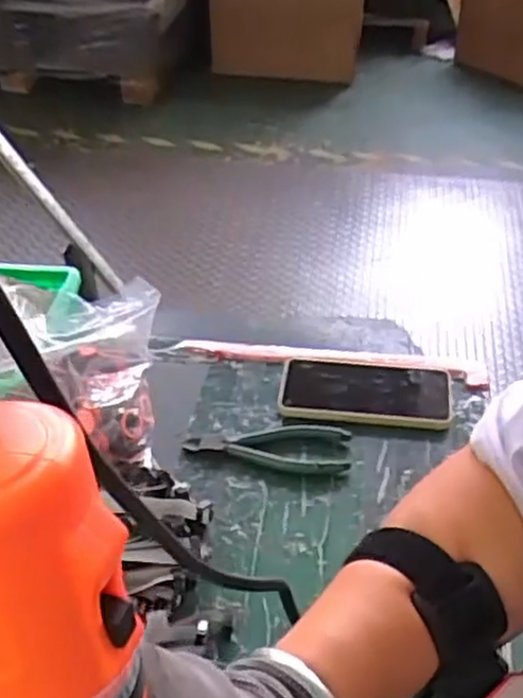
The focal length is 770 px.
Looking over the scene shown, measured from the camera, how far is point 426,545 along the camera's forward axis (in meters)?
0.32

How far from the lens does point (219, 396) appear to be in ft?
2.40

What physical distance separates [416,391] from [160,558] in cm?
30.0

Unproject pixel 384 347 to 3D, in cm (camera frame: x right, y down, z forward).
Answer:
(26.0, 0.1, 162.6)

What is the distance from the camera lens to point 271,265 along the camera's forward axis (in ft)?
8.16

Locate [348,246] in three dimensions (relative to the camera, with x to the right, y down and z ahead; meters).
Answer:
(0.287, -0.326, 2.581)

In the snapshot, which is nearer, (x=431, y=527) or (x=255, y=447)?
(x=431, y=527)

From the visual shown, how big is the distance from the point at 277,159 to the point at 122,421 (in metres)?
2.33

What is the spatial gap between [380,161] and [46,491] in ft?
9.26

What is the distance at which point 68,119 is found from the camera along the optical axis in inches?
110.85

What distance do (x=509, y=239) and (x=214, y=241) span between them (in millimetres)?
979

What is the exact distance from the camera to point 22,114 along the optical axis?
9.081ft

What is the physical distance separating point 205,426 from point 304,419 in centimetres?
9.1

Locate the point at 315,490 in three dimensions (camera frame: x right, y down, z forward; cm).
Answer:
(4.6, 12.0, 63.5)

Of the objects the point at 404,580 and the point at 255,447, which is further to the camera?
the point at 255,447

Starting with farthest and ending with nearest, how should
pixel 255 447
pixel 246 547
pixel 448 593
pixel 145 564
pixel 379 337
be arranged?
pixel 379 337 → pixel 255 447 → pixel 246 547 → pixel 145 564 → pixel 448 593

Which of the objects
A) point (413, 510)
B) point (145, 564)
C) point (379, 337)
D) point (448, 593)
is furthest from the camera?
point (379, 337)

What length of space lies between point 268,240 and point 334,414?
1893 millimetres

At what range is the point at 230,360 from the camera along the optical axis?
2.525ft

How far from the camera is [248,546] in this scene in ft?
1.94

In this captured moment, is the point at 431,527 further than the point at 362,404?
No

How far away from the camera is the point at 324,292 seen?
7.960 ft

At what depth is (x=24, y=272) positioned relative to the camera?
76.4 centimetres
